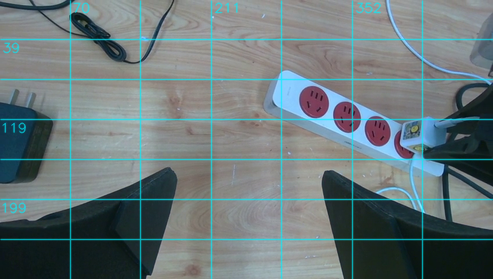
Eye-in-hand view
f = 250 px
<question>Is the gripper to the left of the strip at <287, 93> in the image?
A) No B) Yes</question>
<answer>B) Yes</answer>
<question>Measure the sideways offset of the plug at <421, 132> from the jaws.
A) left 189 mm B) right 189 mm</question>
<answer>B) right 189 mm</answer>
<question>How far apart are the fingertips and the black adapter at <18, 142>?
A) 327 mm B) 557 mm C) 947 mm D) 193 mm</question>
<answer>D) 193 mm</answer>
